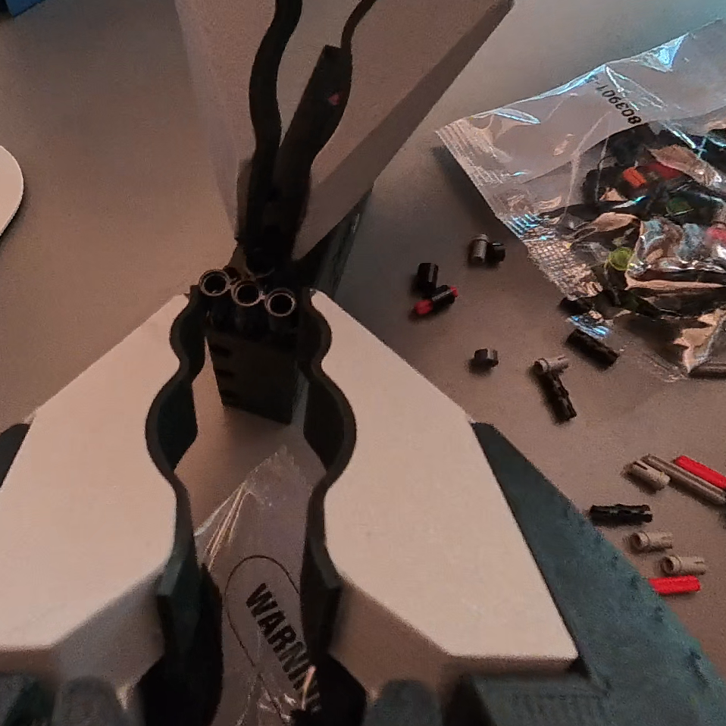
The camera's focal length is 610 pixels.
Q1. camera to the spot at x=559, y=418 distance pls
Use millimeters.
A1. 212 millimeters

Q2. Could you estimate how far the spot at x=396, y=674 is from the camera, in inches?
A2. 2.7 inches

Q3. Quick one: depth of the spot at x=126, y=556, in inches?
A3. 2.7 inches

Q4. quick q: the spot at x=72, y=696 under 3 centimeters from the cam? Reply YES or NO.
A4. NO

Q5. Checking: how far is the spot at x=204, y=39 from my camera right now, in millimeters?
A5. 110 millimeters

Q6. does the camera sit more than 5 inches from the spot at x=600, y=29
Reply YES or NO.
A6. YES

